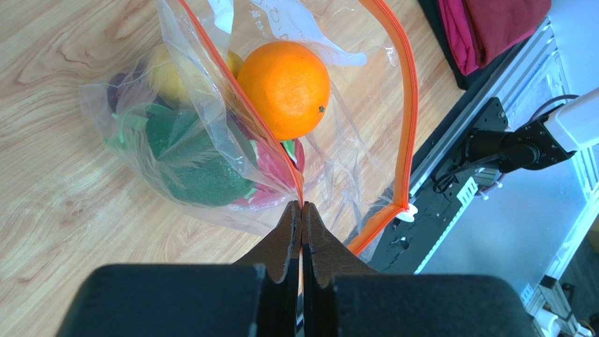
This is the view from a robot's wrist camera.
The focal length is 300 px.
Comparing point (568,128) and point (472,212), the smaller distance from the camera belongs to point (568,128).
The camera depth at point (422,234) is 0.50 m.
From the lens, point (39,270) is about 0.28 m away.
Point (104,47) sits 0.27 m from the camera.
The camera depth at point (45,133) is 0.26 m.
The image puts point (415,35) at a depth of 0.44 m.
